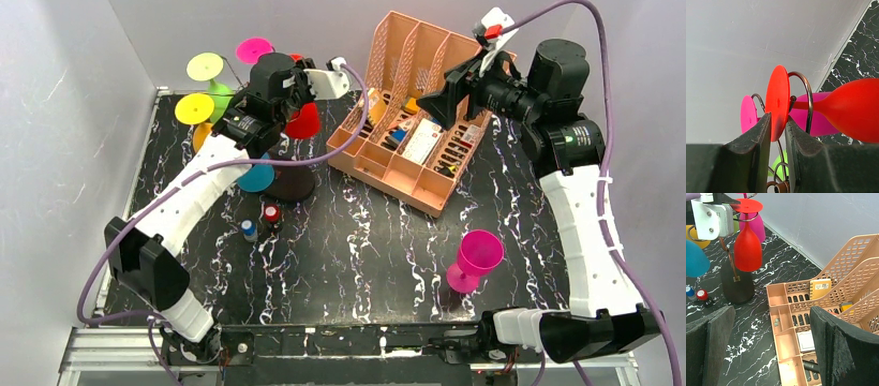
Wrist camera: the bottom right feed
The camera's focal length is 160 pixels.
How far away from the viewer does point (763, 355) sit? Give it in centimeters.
~51.3 centimeters

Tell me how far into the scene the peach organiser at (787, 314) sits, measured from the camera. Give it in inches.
~22.2 inches

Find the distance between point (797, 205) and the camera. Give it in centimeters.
~65.7 centimeters

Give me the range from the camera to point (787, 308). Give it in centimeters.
~53.4 centimeters

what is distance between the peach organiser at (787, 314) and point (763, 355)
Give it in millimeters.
~160 millimeters

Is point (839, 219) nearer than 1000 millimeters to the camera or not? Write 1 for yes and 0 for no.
1

